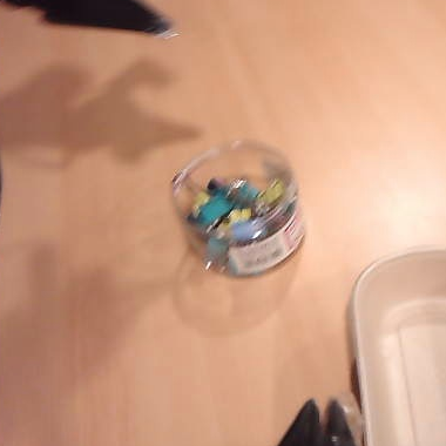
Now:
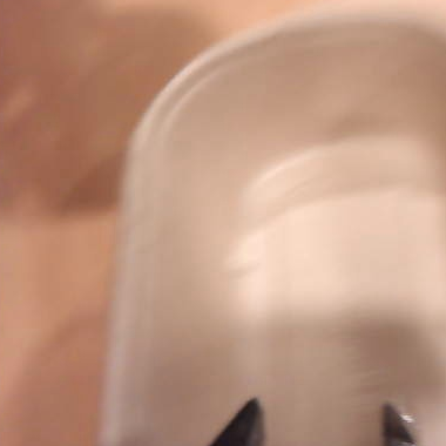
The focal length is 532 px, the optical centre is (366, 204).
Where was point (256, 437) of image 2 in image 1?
on the gripper
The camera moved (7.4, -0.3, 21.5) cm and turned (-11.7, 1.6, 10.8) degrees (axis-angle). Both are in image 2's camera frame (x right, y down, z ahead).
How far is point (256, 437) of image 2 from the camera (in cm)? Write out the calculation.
Same point in image 1: it moves with the camera, so can't triangulate
Depth by eye ≈ 8.8 cm
